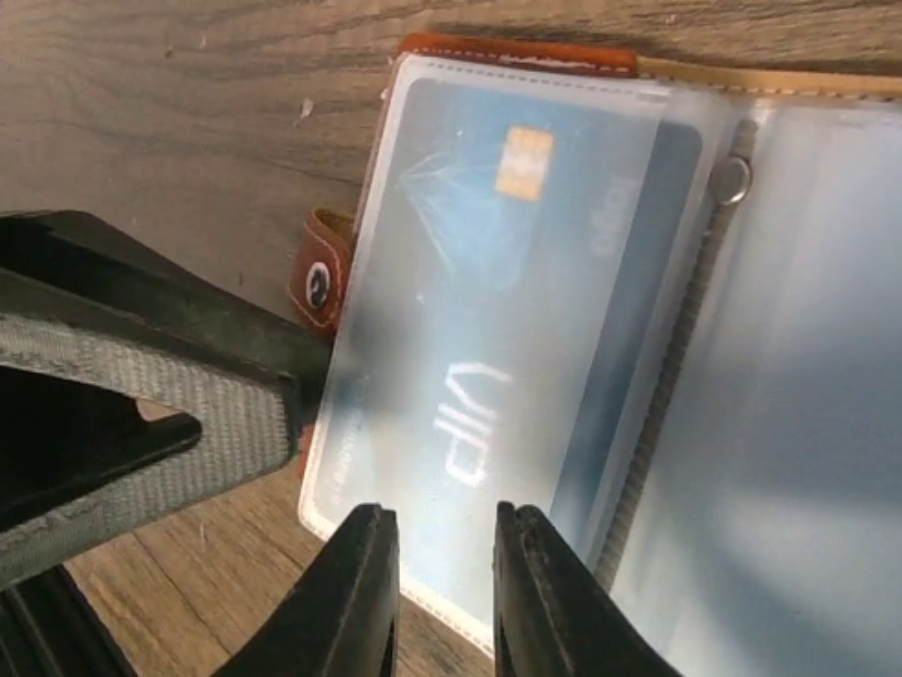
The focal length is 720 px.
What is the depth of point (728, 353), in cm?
10.5
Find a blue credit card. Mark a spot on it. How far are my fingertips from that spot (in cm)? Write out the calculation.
Where the fingertips would meet: pixel (446, 550), depth ≈ 9.5 cm
Blue credit card: pixel (521, 228), depth ≈ 11.5 cm
Ahead = object depth - fingertip depth = 11.5 - 9.5 = 2.0 cm
Right of the fingertips ≈ 1.2 cm
Down from the fingertips ≈ -4.5 cm
Straight-line distance = √(ahead² + right² + down²) = √(2.0² + 1.2² + (-4.5)²) = 5.1 cm
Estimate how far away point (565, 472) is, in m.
0.11
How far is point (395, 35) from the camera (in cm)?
16.3
